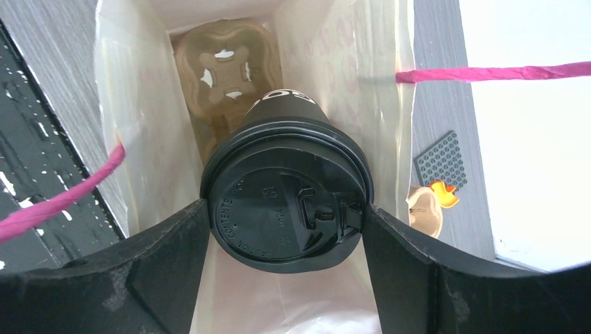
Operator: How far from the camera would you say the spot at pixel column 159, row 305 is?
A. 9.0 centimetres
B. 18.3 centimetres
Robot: A.
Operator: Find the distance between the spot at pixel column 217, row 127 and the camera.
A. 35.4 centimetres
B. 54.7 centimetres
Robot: A.
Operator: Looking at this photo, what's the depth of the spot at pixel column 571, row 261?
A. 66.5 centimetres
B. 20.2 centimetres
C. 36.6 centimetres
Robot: A.
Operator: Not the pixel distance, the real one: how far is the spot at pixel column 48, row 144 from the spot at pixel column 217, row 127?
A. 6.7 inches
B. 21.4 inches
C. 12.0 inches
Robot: A.
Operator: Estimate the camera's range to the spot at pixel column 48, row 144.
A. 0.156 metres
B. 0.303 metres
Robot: B.
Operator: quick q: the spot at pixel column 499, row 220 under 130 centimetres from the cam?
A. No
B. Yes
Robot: B.
